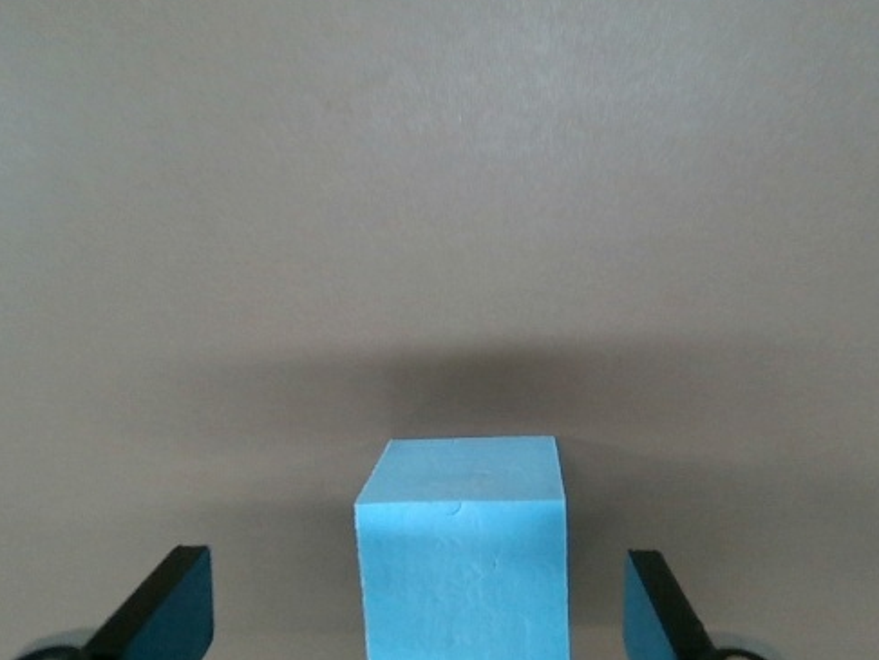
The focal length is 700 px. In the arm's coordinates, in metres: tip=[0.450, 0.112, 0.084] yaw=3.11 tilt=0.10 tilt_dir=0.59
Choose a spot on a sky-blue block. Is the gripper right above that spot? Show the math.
Sky-blue block: pixel (462, 518)
Spot straight below the gripper: (430, 528)
Gap right in the picture ≈ 0.008 m
Gap up in the picture ≈ 0.002 m
Picture right, in the arm's axes = (cos(yaw), sin(yaw)) = (cos(3.11), sin(3.11)) = (-1.000, 0.032)
Picture up, in the arm's axes = (-sin(yaw), cos(yaw)) = (-0.032, -1.000)
Move = gap right * picture right + gap up * picture up = 0.008 * (-1.000, 0.032) + 0.002 * (-0.032, -1.000) = (-0.008, -0.002) m
Target = tip + move = (0.450, 0.112) + (-0.008, -0.002) = (0.442, 0.110) m
Length of the move = sqrt((-0.008)^2 + (-0.002)^2) = 0.008 m
Lined up (within 0.02 m)? 0.008 < 0.02, so yes
